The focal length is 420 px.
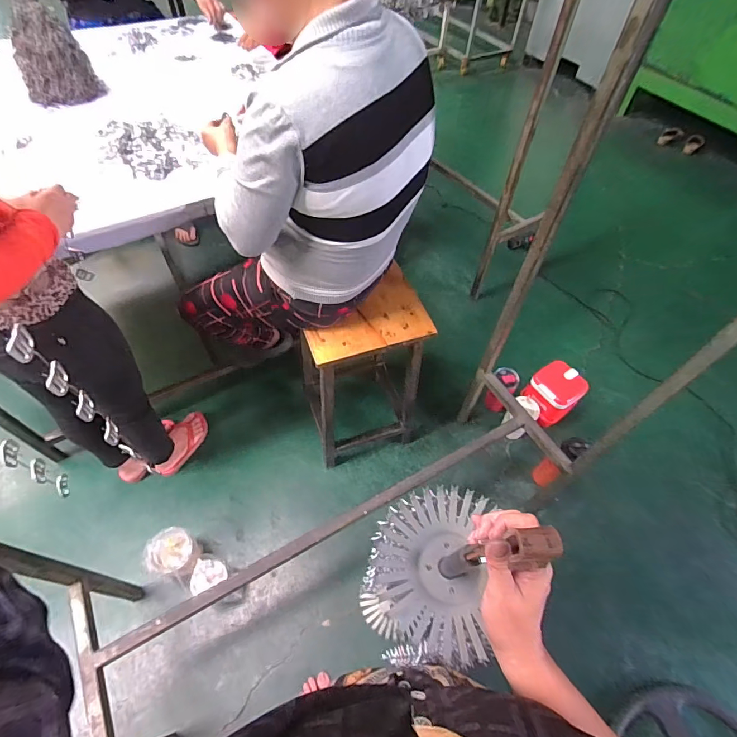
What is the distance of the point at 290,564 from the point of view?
4.374 ft

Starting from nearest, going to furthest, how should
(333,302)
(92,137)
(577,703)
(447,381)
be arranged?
(577,703), (333,302), (92,137), (447,381)

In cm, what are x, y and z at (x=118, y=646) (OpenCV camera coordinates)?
(-52.4, 58.4, 87.9)

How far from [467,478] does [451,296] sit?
92.3 centimetres

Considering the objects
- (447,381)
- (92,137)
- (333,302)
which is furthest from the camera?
(447,381)

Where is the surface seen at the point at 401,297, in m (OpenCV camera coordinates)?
(0.083, -0.180, 1.060)

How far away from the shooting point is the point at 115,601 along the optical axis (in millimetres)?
1138

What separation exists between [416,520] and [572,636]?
3.480 feet

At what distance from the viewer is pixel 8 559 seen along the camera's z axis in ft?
2.722

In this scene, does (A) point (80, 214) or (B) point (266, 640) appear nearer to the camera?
(A) point (80, 214)

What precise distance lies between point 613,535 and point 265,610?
46.63 inches

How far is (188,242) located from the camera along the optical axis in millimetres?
2091

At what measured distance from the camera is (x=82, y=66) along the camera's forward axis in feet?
4.074

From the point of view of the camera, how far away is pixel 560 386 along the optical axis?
1.498m

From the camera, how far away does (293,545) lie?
101.8 centimetres

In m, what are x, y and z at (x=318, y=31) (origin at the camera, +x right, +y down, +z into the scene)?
(-0.068, -0.460, 0.572)

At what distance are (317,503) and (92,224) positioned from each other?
1.019m

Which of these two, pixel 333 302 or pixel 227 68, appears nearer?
pixel 333 302

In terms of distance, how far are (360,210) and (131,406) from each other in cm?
76.0

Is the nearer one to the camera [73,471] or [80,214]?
[80,214]

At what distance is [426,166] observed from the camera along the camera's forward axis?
0.776 metres

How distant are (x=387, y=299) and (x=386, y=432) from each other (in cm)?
53.6

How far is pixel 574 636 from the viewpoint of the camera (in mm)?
1275
